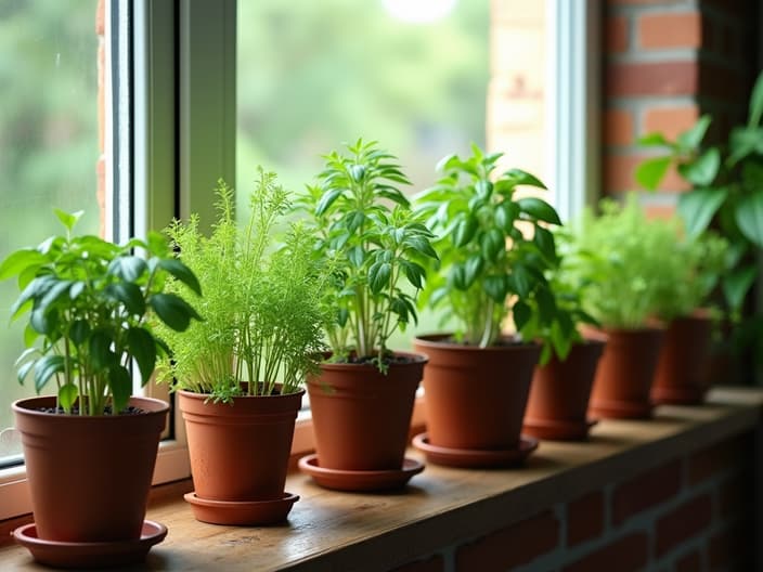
Query: The green leaf at 142,351: how long? Measure in meters.
Result: 0.05 m
Query: How wide does the hand have to open to take the clay flower pot at 89,469? Measure in meters.
Result: 0.11 m
Query: How long is the plant pot with ridged rim at 244,356, measured along its longest visible side? Measure in meters.
Result: 0.35 m
Query: Measure the terracotta saucer at 90,549 for me, longest side. Measure in meters.
Result: 0.13 m
Query: Does the plant pot with ridged rim at 244,356 measure less than 0.09 m from side to side?
Result: no
Query: gripper aperture needed for the green leaf at 142,351? Measure in meters.
Result: 0.02 m
Query: How far back from the lens is the green leaf at 142,351? Measure in meters.
Result: 1.51 m
